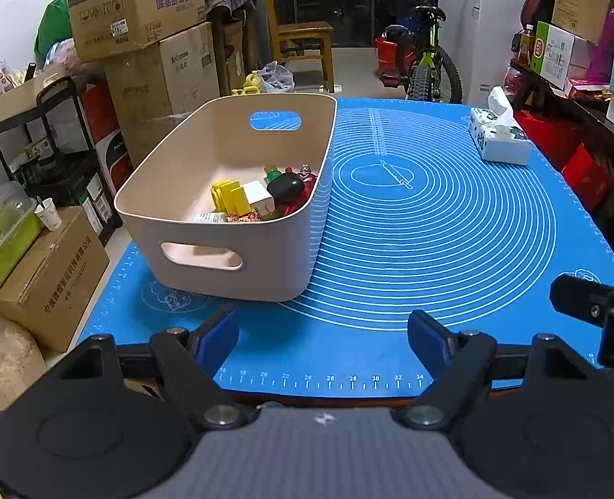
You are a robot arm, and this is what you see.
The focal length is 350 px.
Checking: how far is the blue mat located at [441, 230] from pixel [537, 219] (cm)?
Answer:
15.7 centimetres.
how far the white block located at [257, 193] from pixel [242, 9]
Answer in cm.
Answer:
155.5 centimetres.
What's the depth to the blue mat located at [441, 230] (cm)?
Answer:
41.0 centimetres.
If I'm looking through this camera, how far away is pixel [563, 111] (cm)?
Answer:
101.4 centimetres.
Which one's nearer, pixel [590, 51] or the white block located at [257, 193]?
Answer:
The white block located at [257, 193].
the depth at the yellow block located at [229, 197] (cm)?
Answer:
38.0 centimetres.
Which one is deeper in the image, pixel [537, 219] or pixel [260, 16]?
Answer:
Pixel [260, 16].
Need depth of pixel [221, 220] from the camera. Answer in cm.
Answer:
38.4 centimetres.
